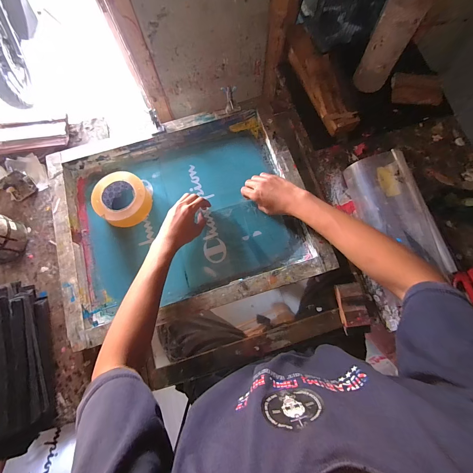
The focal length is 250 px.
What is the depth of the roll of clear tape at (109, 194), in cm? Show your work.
Edge pixels: (90, 199), (152, 199)
True span ≈ 14.8 cm
Span in the image = 152 - 90 = 62 px
Depth = focal length · true span / span in the image = 250 · 14.8 / 62 = 59.7 cm
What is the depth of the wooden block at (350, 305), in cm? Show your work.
Edge pixels: (353, 282), (363, 332)
True span ≈ 10.7 cm
Span in the image = √((363 - 353)² + (332 - 282)²) = 51 px
Depth = focal length · true span / span in the image = 250 · 10.7 / 51 = 52.5 cm
